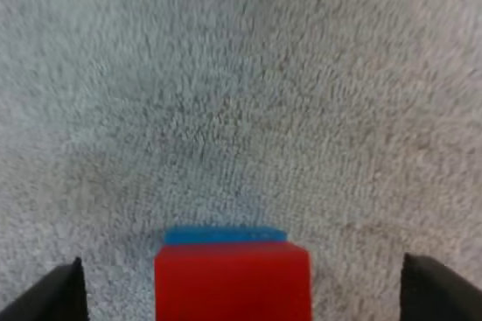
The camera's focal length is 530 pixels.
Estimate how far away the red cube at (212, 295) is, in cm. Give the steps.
Actual size ≈ 3.9 cm
Endpoints: (156, 295), (310, 295)
Apparent size = 310 - 156 = 154 px
Depth = focal length * actual size / apparent size = 530 * 3.9 / 154 = 13.4 cm
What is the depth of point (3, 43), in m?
0.212
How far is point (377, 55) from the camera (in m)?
0.218
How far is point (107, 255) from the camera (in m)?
0.210
